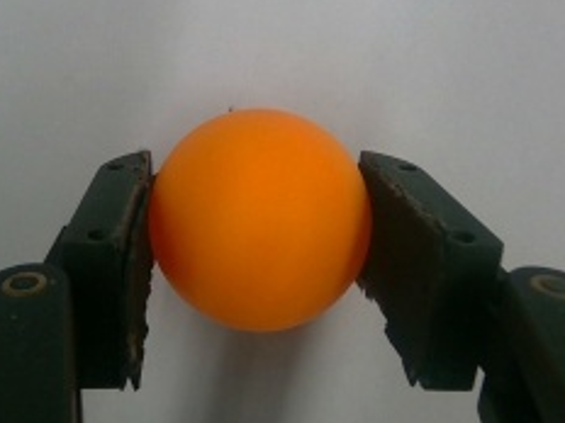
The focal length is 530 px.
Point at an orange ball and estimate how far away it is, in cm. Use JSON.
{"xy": [261, 202], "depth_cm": 7.6}
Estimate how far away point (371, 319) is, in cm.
12.9
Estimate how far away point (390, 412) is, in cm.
12.7
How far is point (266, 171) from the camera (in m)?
0.078
